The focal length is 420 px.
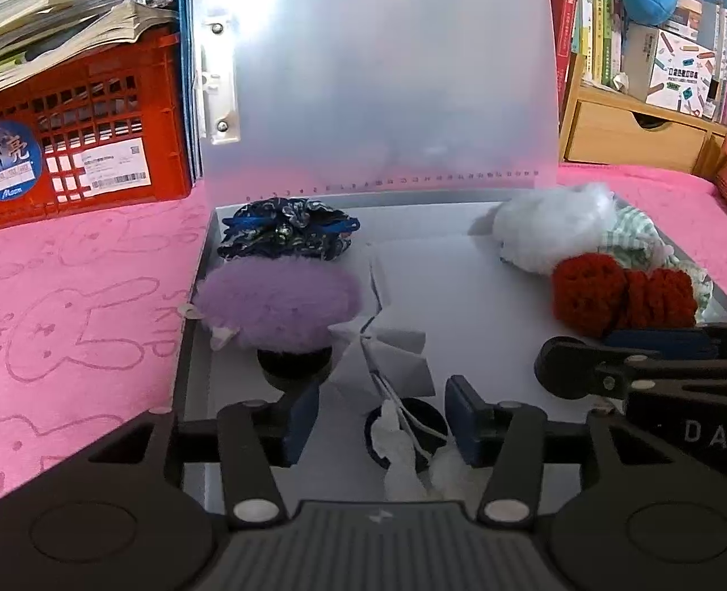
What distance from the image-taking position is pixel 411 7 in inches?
11.39

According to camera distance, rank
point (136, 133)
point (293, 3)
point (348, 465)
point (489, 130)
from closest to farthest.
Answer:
point (348, 465)
point (293, 3)
point (136, 133)
point (489, 130)

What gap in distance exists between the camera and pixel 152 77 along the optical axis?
267mm

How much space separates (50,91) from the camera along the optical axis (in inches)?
9.71

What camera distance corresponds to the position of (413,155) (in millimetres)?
339

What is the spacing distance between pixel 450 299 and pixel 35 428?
232 millimetres

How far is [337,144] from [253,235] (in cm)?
16.3

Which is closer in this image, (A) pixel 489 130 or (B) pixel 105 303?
(B) pixel 105 303

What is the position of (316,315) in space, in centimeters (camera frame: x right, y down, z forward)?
(-1.8, 0.7, 15.8)

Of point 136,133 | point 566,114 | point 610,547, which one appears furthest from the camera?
point 566,114

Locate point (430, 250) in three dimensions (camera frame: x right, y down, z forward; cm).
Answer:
(4.2, -2.8, 26.1)

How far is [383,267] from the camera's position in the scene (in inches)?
9.77

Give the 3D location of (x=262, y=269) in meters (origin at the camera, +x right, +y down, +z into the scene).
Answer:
(-0.042, -0.010, 0.171)

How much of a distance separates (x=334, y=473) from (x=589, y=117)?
420 mm

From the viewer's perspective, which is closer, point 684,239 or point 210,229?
point 210,229

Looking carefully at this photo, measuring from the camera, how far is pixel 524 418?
9.4 cm

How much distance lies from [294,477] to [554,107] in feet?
1.232

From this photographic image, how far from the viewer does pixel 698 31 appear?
12.90 inches

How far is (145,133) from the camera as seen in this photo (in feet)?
0.963

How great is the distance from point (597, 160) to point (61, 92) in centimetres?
53.4

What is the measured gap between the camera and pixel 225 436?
0.085 m

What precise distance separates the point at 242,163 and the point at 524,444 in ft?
0.913

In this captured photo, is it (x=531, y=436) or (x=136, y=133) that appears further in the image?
(x=136, y=133)
